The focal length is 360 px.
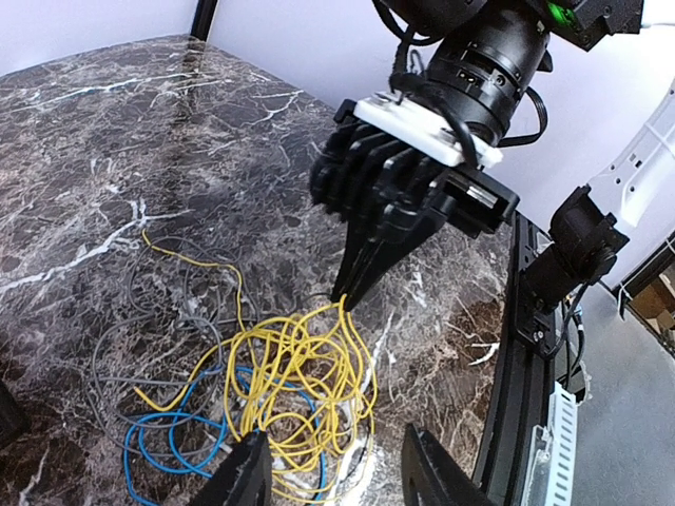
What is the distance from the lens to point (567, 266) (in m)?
0.351

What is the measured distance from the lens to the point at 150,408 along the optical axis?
181 mm

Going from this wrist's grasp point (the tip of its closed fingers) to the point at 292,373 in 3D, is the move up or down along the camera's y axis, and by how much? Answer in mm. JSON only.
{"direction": "down", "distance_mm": 26}

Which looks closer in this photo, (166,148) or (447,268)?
(166,148)

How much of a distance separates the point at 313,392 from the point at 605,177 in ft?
1.150

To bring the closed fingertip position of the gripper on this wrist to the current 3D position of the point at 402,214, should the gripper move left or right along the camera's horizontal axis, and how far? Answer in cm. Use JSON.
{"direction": "right", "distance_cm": 3.1}

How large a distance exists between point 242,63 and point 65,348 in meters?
0.546

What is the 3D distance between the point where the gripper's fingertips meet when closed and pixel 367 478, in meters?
0.143

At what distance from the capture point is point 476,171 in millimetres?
161

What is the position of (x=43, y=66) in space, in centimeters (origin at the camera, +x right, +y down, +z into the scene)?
(-40.9, -26.9, 35.7)

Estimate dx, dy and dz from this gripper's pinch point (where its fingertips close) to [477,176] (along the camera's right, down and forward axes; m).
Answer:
(0.068, -0.091, 0.067)

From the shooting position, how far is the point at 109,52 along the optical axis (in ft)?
1.441

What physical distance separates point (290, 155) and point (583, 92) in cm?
46.6

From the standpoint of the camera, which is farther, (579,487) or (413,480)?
(579,487)

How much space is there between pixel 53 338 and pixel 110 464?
87 mm

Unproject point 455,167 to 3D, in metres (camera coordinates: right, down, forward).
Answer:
(0.060, -0.041, 0.161)

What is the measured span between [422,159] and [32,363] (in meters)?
0.250

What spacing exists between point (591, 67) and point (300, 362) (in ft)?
1.907

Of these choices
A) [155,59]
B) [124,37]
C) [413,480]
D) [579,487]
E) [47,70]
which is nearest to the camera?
[413,480]

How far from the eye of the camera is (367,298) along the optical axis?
0.307m

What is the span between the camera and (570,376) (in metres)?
0.341

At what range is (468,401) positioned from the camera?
271 mm

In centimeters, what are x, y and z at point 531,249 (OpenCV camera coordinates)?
(30.2, -0.7, 48.3)

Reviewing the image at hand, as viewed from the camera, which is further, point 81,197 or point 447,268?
point 447,268

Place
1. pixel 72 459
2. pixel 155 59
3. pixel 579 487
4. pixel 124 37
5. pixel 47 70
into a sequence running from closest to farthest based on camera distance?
1. pixel 72 459
2. pixel 579 487
3. pixel 47 70
4. pixel 155 59
5. pixel 124 37

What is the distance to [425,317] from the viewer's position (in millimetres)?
319

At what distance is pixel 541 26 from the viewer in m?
0.152
